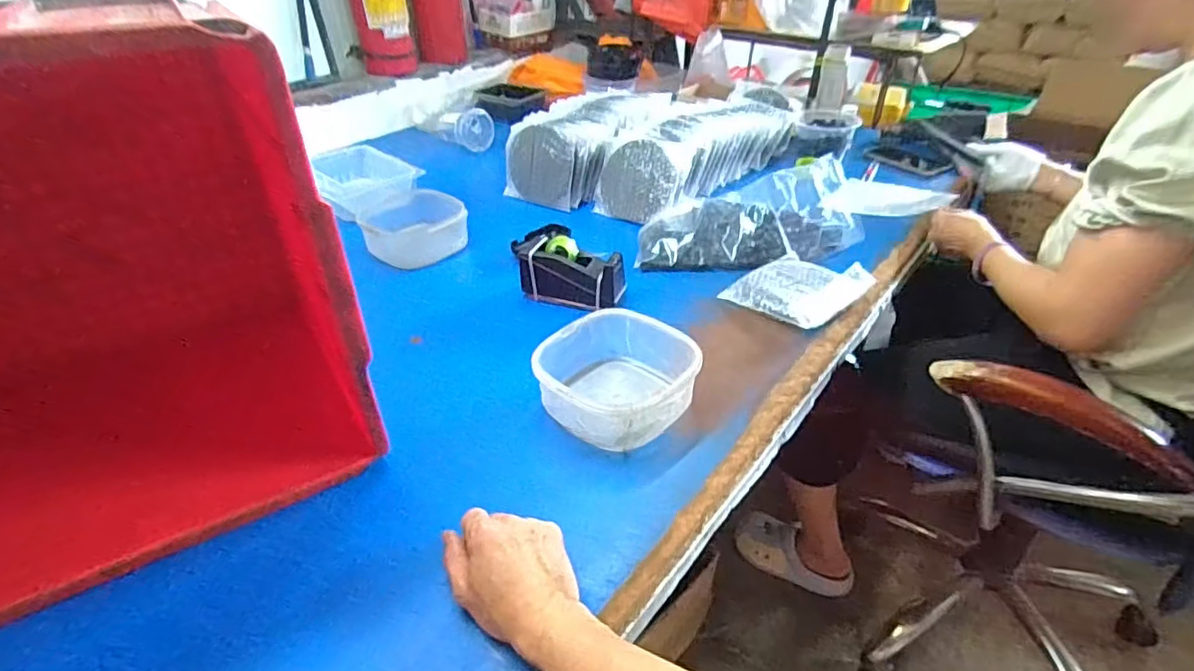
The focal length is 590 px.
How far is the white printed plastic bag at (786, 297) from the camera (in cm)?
85.2
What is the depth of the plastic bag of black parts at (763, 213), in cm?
96.1
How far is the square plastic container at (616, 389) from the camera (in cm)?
67.7
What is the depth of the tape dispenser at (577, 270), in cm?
85.2
